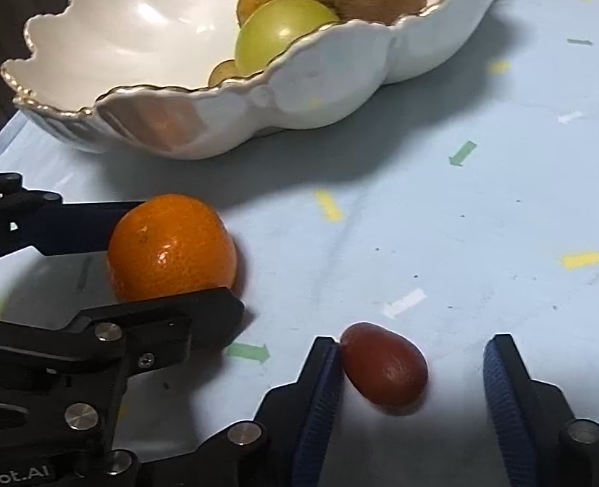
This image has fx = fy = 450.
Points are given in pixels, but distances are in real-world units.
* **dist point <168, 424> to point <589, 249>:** 5.9 in
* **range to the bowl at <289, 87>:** 5.0 in
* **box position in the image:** no box visible
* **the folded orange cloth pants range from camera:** folded orange cloth pants not found
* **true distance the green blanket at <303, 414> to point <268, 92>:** green blanket not visible
